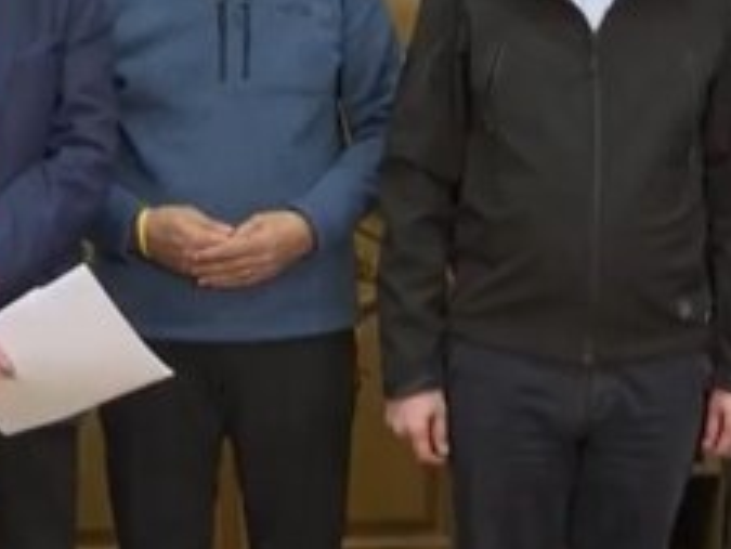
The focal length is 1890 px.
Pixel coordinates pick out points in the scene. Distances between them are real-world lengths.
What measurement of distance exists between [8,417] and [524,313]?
69 cm

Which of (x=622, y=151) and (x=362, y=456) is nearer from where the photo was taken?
(x=622, y=151)

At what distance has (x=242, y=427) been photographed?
105 inches

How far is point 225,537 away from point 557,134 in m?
1.59

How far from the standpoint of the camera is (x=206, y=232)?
8.36 feet

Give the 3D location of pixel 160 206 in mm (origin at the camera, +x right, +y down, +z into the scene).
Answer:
(-280, -94, 2610)

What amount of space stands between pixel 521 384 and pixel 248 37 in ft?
2.00

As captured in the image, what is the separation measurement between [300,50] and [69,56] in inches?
12.7

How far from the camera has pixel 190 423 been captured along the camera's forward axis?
8.73 feet

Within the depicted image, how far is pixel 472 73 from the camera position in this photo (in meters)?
2.50

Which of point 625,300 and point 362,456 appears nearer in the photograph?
point 625,300

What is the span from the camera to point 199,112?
2.62 meters

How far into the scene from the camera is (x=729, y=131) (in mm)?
2568

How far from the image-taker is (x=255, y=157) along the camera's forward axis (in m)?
2.62

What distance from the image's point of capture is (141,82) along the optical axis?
8.63 ft

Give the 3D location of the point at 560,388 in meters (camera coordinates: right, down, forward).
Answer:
(0.26, 0.15, 2.52)

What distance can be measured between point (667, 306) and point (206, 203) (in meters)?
0.65

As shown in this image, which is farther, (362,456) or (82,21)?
(362,456)

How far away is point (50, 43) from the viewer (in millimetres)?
2501

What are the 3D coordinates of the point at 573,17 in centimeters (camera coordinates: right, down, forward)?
(27, -34, 247)

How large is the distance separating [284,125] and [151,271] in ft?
0.90
